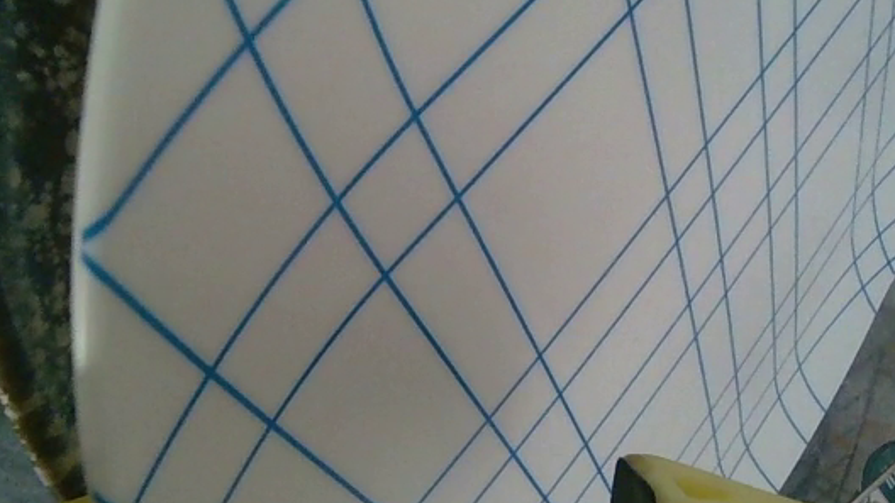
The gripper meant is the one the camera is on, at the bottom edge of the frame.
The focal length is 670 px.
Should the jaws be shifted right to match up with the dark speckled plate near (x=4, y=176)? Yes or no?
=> No
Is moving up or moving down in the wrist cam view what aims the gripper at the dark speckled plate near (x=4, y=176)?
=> up
